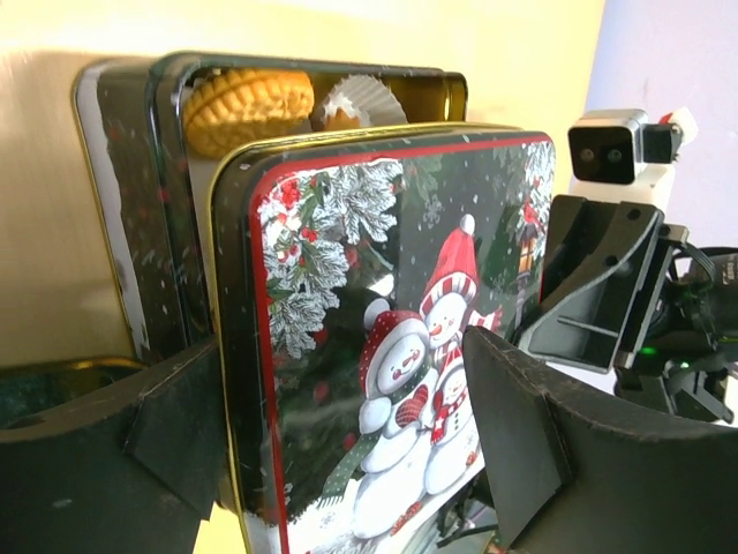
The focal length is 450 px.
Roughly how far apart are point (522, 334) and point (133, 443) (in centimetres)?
18.9

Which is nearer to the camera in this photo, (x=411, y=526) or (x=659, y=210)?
(x=411, y=526)

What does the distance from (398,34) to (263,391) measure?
0.766 feet

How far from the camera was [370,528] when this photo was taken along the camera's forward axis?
0.170m

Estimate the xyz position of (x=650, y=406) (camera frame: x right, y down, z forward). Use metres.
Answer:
(0.207, 0.091, 0.332)

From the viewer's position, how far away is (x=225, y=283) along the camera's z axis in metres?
0.110

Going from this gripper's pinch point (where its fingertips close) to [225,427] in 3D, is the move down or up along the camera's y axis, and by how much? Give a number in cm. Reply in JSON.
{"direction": "down", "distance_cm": 2.5}

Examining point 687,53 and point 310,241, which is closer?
point 310,241

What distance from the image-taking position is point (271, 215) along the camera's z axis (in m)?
0.104

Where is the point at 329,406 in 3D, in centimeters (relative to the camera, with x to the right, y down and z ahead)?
(-1.3, 3.7, 13.5)

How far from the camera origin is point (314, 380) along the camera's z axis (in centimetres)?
12.7

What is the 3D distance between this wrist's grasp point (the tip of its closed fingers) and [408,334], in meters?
0.020

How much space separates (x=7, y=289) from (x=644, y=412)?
173 mm

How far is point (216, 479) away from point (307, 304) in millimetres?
53

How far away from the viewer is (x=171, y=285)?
0.142 m

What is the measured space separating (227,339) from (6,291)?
0.081 m

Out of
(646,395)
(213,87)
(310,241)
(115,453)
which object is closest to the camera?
(115,453)

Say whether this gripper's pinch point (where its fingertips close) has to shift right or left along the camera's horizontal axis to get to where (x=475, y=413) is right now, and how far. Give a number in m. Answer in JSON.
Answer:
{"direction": "right", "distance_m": 0.036}

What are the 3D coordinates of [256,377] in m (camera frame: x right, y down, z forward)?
(-0.029, 0.024, 0.114)

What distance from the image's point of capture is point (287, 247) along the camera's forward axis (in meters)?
0.110

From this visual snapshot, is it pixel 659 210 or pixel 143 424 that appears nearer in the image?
pixel 143 424

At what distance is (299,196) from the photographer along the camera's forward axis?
0.108 metres

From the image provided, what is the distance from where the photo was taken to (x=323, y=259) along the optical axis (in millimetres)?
119

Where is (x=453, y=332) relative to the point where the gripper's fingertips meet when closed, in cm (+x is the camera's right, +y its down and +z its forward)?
(3.8, 0.3, 2.9)

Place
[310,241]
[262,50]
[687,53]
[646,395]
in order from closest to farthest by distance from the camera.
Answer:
[310,241]
[262,50]
[646,395]
[687,53]

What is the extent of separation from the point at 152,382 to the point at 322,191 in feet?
0.191

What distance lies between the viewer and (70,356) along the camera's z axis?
0.525 feet
